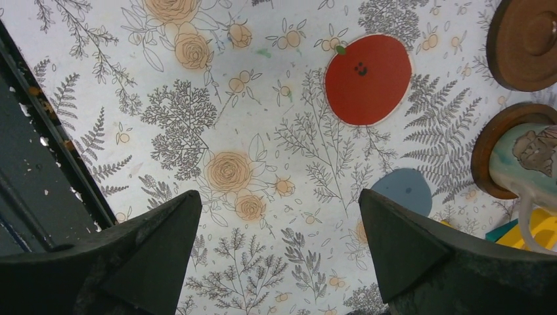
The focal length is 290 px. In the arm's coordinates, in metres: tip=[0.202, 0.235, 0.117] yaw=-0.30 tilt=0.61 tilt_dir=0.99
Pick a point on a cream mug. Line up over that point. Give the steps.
Cream mug: pixel (523, 159)
Spot straight below the gripper: (256, 144)
Error right in the picture ≈ 0.250 m
Error up in the picture ≈ -0.017 m
Picture right, in the arm's axes = (cos(yaw), sin(yaw)) = (cos(-0.30), sin(-0.30)) = (0.955, -0.296)
Picture up, in the arm's axes = (-sin(yaw), cos(yaw)) = (0.296, 0.955)
Move = error right × picture right + error up × picture up = 0.250 × (0.955, -0.296) + (-0.017) × (0.296, 0.955) = (0.234, -0.090) m
Goal = tip + move = (0.202, 0.235) + (0.234, -0.090) = (0.436, 0.145) m
Distance to move = √(0.234² + (-0.090)²) = 0.251 m
Lined up to begin with (within 0.02 m)? 0.251 ≥ 0.02, so no
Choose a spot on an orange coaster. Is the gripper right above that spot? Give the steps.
Orange coaster: pixel (368, 72)
Spot straight below the gripper: (256, 144)
Error right in the picture ≈ 0.103 m
Error up in the picture ≈ 0.063 m
Picture right, in the arm's axes = (cos(yaw), sin(yaw)) = (cos(-0.30), sin(-0.30)) = (0.955, -0.296)
Picture up, in the arm's axes = (-sin(yaw), cos(yaw)) = (0.296, 0.955)
Move = error right × picture right + error up × picture up = 0.103 × (0.955, -0.296) + 0.063 × (0.296, 0.955) = (0.117, 0.030) m
Goal = tip + move = (0.202, 0.235) + (0.117, 0.030) = (0.319, 0.265) m
Distance to move = √(0.117² + 0.030²) = 0.121 m
Lined up (within 0.02 m)? 0.121 ≥ 0.02, so no
